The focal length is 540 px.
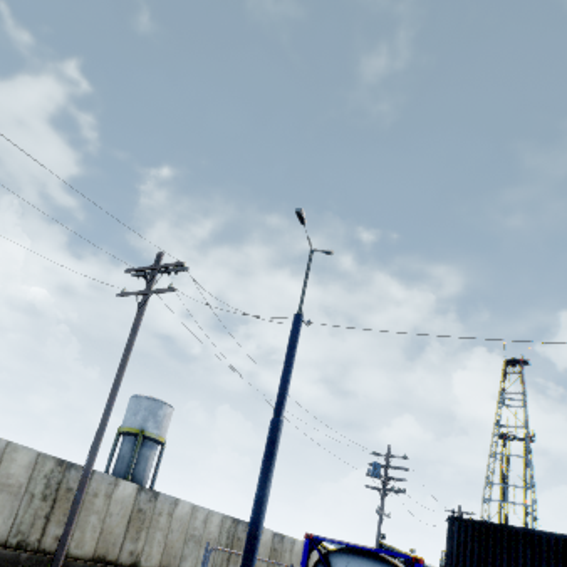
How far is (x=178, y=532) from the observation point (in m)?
21.9

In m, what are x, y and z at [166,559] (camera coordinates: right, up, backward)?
(-4.90, -11.45, -21.15)

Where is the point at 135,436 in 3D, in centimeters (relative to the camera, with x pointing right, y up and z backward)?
(-1303, -1341, -4463)

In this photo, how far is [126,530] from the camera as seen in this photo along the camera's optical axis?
63.8ft

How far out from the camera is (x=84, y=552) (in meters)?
17.7

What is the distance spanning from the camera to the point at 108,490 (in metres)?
18.8

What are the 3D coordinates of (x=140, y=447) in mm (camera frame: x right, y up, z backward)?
(-12512, -14179, -44324)

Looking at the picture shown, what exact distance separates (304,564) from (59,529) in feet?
29.4

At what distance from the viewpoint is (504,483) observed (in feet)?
245

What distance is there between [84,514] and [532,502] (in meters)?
65.4

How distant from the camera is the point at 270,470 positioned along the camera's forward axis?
11561 mm

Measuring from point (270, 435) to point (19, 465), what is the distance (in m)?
9.27

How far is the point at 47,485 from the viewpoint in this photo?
16.7 meters

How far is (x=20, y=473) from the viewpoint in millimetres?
15916

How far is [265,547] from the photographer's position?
2747cm
